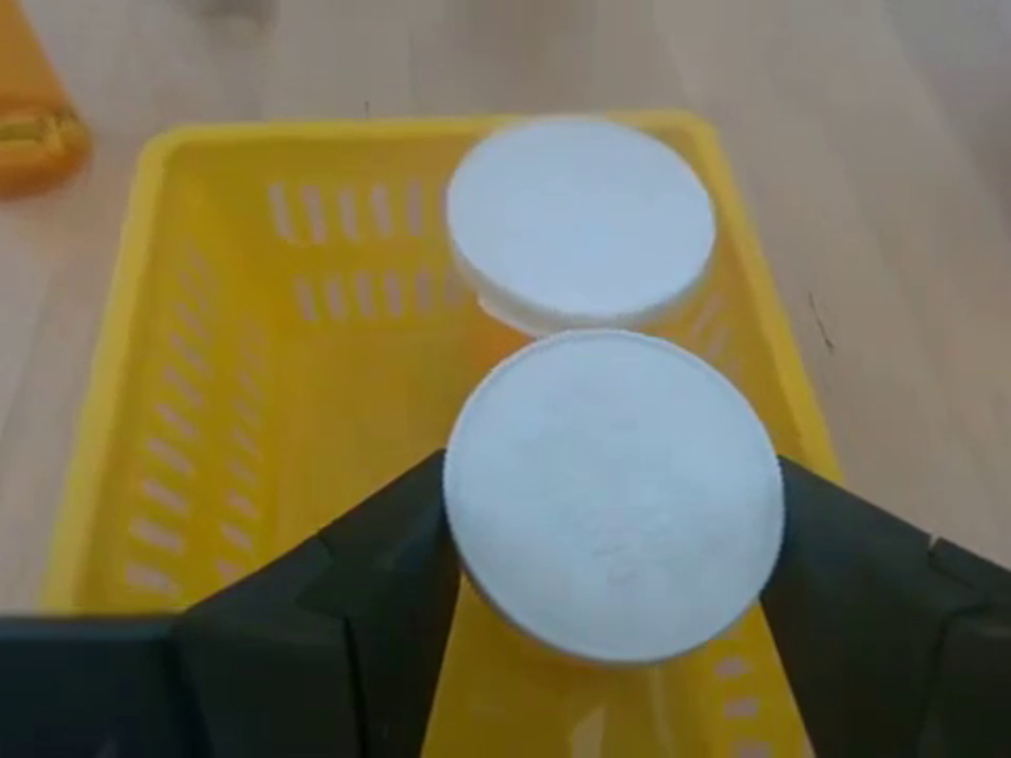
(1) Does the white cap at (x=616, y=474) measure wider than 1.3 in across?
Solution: Yes.
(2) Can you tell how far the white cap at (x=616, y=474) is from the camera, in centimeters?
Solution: 9.3 cm.
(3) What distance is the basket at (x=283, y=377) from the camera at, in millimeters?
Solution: 165 mm.
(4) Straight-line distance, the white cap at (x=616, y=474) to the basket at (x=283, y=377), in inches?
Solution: 4.1 in.
